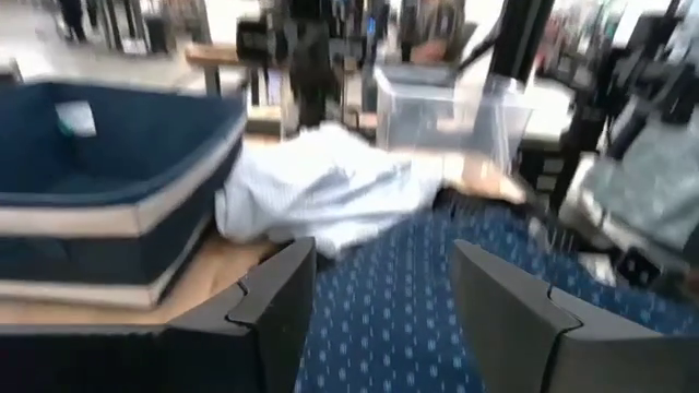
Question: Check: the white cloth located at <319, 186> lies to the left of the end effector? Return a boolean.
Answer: True

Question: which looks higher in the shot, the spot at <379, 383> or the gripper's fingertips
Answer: The gripper's fingertips

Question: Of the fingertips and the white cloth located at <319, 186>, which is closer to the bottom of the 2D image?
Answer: The fingertips

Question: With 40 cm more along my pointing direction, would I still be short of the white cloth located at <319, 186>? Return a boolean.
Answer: False

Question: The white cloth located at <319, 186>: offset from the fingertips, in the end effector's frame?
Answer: 5.0 cm left; 7.2 cm down; 30.1 cm forward

